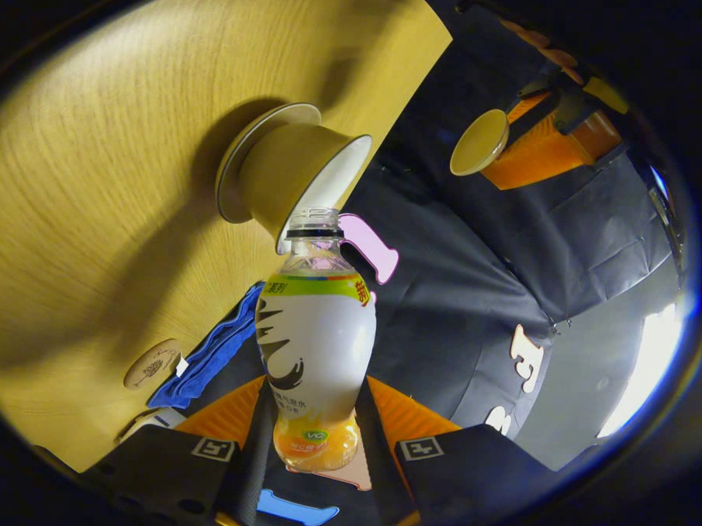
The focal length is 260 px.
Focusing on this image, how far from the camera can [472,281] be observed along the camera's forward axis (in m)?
0.800

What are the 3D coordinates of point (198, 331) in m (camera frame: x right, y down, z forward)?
(-0.190, 0.099, 0.259)

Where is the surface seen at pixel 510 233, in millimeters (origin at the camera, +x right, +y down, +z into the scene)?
(652, -136, 853)

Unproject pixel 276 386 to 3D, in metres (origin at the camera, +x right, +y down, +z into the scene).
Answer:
(-0.031, 0.062, 0.093)

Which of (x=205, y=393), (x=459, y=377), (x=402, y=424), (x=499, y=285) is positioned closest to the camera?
(x=402, y=424)

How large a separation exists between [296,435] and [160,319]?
0.517 ft

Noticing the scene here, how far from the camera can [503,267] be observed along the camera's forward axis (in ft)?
2.718

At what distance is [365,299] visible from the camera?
0.101 m

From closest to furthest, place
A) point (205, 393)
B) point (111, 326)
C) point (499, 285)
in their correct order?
point (111, 326), point (205, 393), point (499, 285)

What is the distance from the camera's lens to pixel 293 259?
0.337 feet

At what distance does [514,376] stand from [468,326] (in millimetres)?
370

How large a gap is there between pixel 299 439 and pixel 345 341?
75mm

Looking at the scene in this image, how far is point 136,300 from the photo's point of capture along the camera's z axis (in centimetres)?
11.7

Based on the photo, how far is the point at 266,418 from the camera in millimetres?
82

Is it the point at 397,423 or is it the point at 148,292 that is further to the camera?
the point at 148,292

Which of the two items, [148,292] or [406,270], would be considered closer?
[148,292]

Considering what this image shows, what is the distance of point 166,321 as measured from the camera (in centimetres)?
17.0

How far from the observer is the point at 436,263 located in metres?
0.796

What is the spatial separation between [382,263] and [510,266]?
1.861 ft

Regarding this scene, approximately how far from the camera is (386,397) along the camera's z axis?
0.100 meters

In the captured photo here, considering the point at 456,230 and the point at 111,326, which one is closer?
the point at 111,326

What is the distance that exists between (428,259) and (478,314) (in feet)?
0.958

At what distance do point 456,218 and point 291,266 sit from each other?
87.6 cm
